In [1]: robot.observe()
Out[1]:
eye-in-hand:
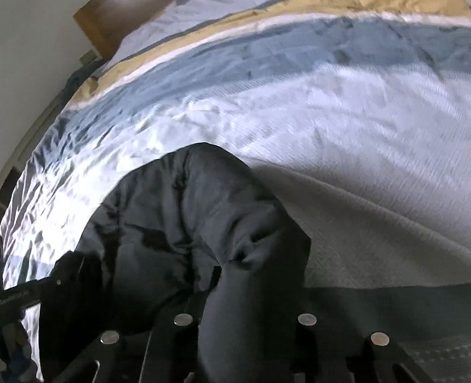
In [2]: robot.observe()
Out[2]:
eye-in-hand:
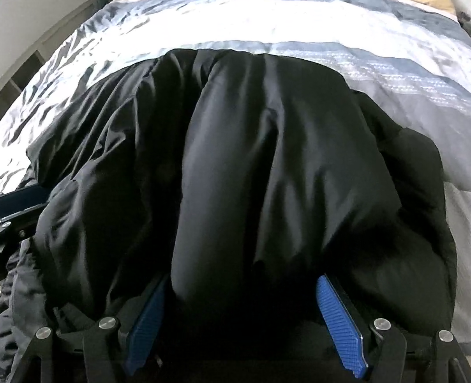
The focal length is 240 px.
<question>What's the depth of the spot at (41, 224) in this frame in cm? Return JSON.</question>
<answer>{"answer_cm": 10.7}</answer>
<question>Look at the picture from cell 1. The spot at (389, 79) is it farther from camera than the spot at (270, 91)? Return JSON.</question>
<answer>{"answer": false}</answer>
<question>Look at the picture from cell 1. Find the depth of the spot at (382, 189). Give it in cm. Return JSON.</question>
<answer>{"answer_cm": 17.3}</answer>
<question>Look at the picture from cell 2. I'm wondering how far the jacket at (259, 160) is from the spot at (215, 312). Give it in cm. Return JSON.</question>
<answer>{"answer_cm": 7.2}</answer>
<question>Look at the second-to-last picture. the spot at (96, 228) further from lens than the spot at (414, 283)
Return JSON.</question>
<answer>{"answer": true}</answer>
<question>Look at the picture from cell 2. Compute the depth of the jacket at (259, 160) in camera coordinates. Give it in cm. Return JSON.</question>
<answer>{"answer_cm": 11.1}</answer>
